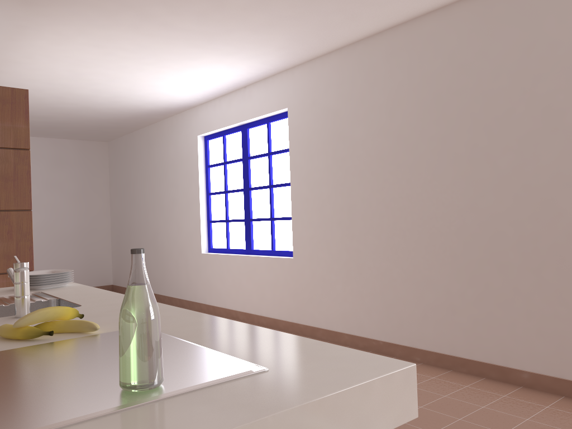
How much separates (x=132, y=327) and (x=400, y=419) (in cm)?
49

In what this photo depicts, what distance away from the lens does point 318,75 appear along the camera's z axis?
4.38 m

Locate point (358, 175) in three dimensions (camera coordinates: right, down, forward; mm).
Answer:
(590, -321, 4043)

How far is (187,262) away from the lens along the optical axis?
630 cm

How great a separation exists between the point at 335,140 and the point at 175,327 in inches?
124

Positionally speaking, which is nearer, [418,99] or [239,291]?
[418,99]

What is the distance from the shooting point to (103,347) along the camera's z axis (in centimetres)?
111

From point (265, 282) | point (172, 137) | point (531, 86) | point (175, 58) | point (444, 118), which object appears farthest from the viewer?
point (172, 137)

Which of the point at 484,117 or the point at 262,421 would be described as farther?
the point at 484,117

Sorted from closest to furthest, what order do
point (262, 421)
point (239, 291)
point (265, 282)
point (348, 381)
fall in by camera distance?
point (262, 421) < point (348, 381) < point (265, 282) < point (239, 291)

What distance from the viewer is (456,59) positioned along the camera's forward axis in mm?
3342

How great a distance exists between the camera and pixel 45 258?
7665mm

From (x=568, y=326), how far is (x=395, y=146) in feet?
5.49

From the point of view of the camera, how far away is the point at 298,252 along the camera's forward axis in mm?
4637

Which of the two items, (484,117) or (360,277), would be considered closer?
(484,117)

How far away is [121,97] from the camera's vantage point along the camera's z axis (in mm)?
5480

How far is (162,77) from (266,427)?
4576mm

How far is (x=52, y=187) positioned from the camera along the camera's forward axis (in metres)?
7.77

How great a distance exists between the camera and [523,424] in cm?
249

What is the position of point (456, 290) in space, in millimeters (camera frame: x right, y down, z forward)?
(1163, 516, 3377)

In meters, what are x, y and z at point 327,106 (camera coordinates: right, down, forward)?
(0.36, -0.94, 4.30)

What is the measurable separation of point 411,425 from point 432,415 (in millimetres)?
187

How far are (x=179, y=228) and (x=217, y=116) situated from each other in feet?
5.37
